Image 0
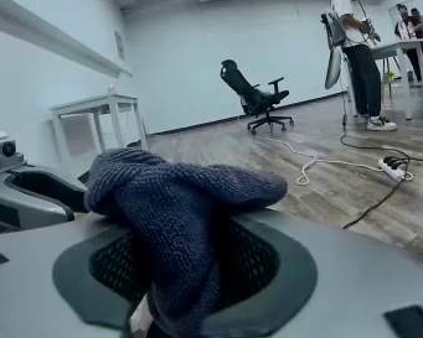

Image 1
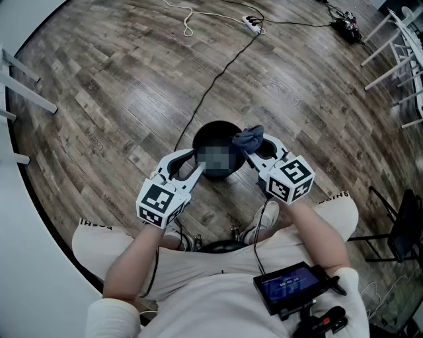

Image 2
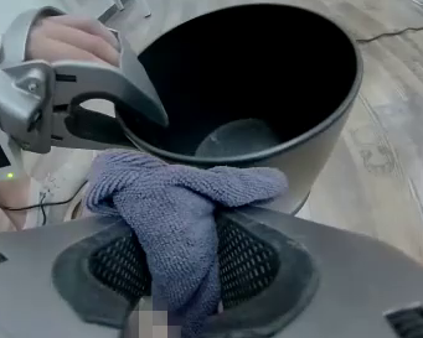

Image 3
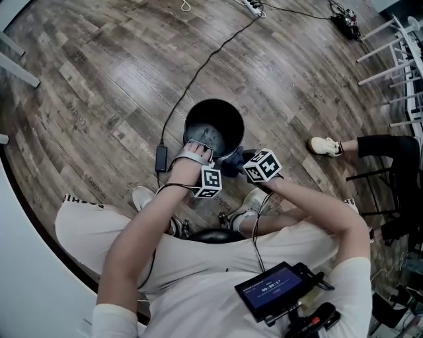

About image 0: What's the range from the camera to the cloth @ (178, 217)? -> The depth is 83 millimetres.
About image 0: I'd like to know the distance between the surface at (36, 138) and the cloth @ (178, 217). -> Straight line: 1622 millimetres.
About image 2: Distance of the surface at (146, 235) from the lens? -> The depth is 81 millimetres.
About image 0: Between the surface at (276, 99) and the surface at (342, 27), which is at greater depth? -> the surface at (276, 99)
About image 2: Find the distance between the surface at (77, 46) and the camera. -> About 96 millimetres from the camera.
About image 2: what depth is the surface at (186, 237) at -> That's 88 millimetres.
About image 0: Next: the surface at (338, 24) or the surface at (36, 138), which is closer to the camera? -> The surface at (36, 138) is closer.
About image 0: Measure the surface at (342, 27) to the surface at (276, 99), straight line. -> My estimate is 1167 millimetres.
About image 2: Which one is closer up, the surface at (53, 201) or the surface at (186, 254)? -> Closer: the surface at (186, 254)
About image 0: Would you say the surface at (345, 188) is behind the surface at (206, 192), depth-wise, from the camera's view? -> yep
